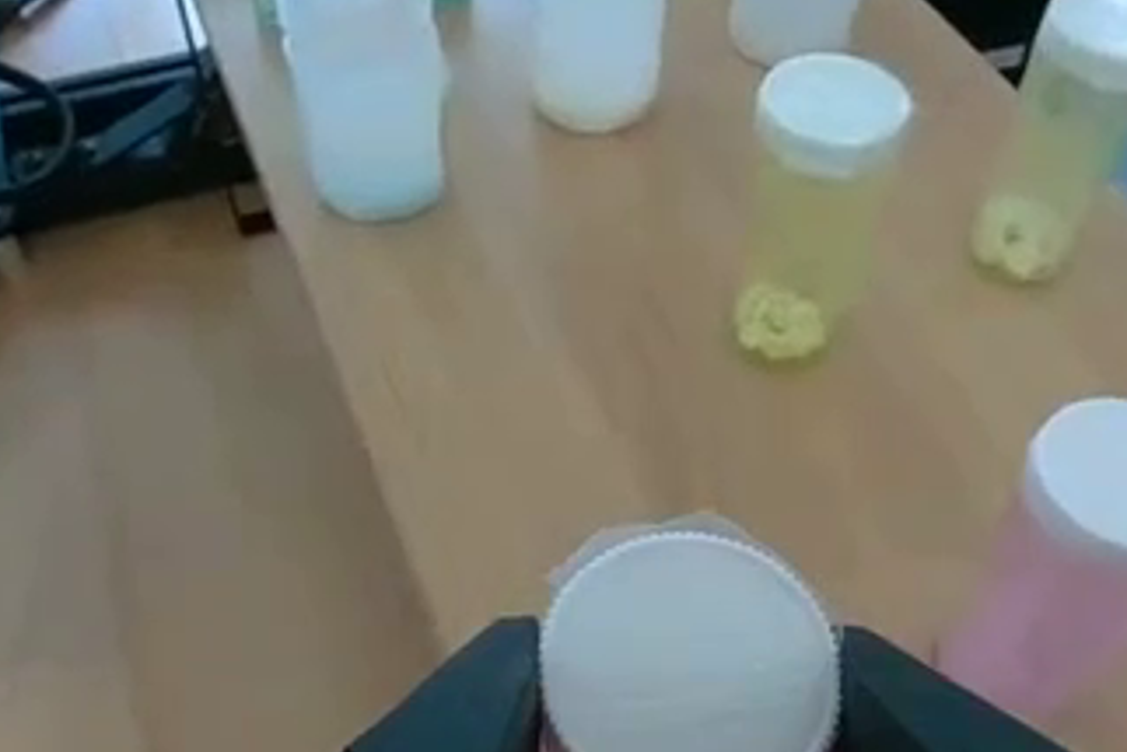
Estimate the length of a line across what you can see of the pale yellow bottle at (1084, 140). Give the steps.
Actual span: about 2.4 cm
Opposite edges: (1021, 105), (1119, 159)
Apparent span = sqrt((1119 - 1021)^2 + (159 - 105)^2) = 112 px
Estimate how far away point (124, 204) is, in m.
0.48
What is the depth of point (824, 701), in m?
0.10
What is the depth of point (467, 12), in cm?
32.0
